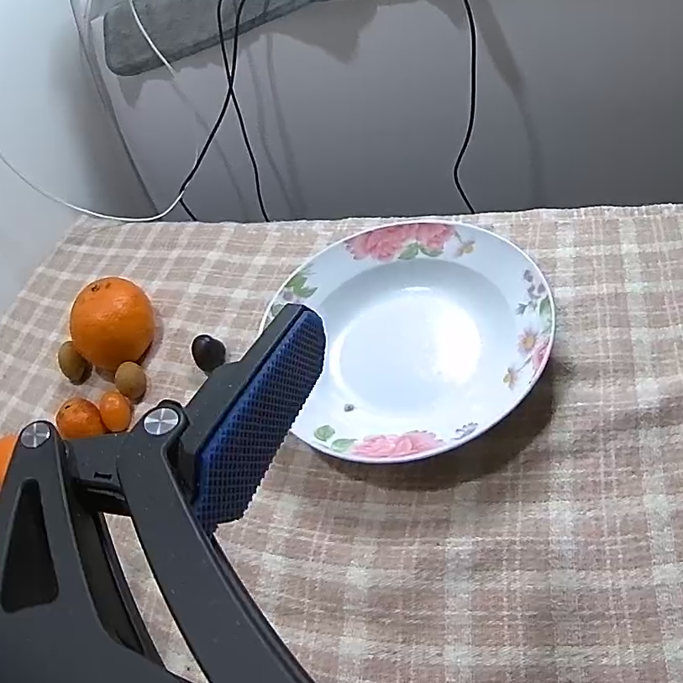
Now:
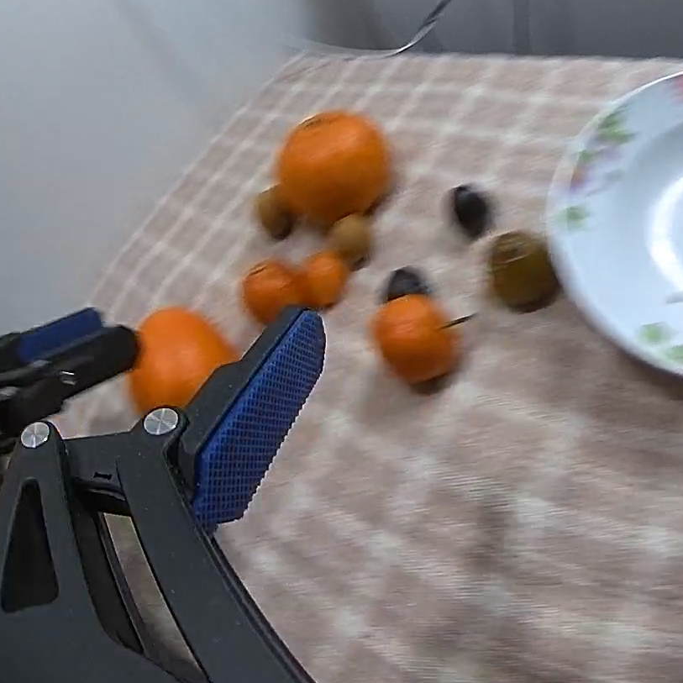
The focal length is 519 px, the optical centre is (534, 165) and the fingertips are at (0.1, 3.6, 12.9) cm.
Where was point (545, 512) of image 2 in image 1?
[281, 563]
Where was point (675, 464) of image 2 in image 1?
[363, 524]
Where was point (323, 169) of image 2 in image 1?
[104, 326]
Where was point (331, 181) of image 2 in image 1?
[110, 336]
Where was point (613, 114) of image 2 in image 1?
[299, 274]
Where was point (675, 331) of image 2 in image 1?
[335, 430]
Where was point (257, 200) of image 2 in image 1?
[59, 351]
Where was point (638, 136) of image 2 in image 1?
[320, 289]
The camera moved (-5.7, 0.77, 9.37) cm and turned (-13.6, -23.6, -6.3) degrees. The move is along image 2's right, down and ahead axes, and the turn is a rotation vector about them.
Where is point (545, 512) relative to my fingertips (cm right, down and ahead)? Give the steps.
Match in image 1: (281, 563)
Lens distortion: too large to triangulate
Estimated depth ≈ 15.8 cm
Right of the camera ≈ 0.4 cm
Down from the camera ≈ 12.6 cm
From the fingertips = (right, down, depth) - fingertips = (0.4, 12.6, 15.8) - (0.1, 3.6, 12.9) = (0.3, 9.0, 2.9) cm
Is that point where the fingertips would close? no
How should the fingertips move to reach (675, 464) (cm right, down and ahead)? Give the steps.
Match in image 1: (363, 524)
Lens distortion: too large to triangulate
Estimated depth ≈ 16.2 cm
Right of the camera ≈ 5.2 cm
Down from the camera ≈ 11.0 cm
From the fingertips = (right, down, depth) - fingertips = (5.2, 11.0, 16.2) - (0.1, 3.6, 12.9) = (5.1, 7.4, 3.3) cm
Is that point where the fingertips would close? no
